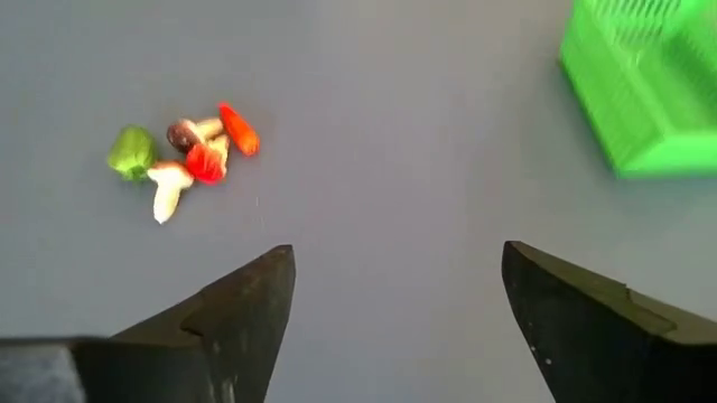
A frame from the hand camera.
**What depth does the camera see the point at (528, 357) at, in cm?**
19.5

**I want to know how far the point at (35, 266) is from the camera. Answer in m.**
0.219

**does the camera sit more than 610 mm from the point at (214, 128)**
No.

